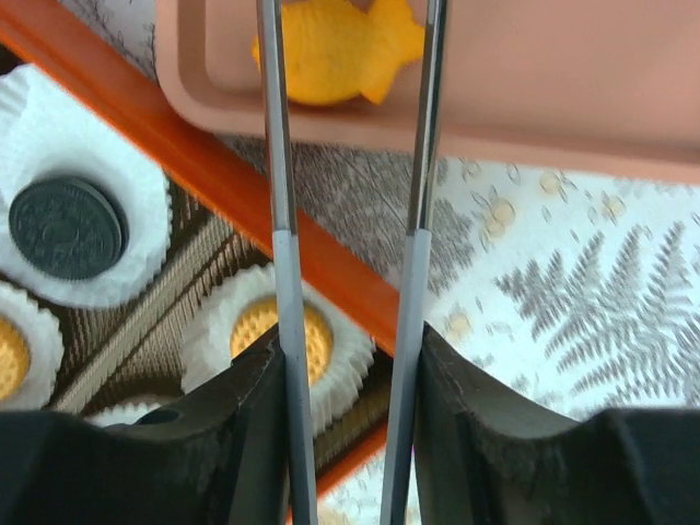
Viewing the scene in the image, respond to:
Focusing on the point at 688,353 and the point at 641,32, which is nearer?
the point at 641,32

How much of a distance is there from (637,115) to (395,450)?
16.0 centimetres

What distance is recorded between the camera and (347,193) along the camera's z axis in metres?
0.213

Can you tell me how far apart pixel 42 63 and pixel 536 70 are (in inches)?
6.62

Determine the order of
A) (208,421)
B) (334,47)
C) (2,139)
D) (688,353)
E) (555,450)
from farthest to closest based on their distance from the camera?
(688,353) > (2,139) > (334,47) > (208,421) > (555,450)

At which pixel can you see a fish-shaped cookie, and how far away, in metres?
(336, 49), 0.158 metres

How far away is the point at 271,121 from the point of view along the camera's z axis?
113 millimetres

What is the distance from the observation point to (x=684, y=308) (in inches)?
9.20

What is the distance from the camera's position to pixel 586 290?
230 mm

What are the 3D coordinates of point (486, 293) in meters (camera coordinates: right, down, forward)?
(0.067, 0.015, 0.231)

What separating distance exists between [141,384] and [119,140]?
0.390ft

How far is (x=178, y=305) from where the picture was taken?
8.65 inches

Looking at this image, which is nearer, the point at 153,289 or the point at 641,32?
the point at 641,32

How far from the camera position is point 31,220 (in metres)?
0.200

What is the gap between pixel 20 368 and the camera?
0.752ft

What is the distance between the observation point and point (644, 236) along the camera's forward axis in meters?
0.220

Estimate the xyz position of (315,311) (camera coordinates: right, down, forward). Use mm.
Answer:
(-16, 23, 224)

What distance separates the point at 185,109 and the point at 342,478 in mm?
158
